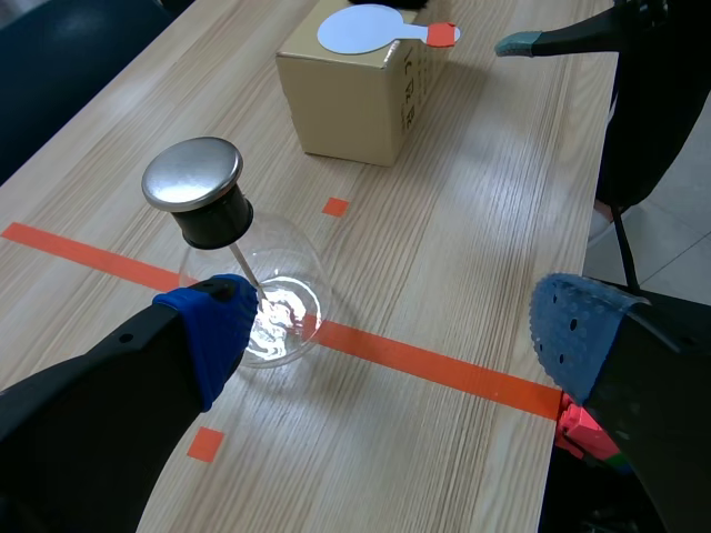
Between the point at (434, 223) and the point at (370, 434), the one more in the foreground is the point at (370, 434).
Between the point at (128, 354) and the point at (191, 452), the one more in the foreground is the point at (128, 354).
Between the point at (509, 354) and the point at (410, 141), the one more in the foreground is the point at (509, 354).
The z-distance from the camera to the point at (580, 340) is 99 mm.
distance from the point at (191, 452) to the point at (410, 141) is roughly 325 mm
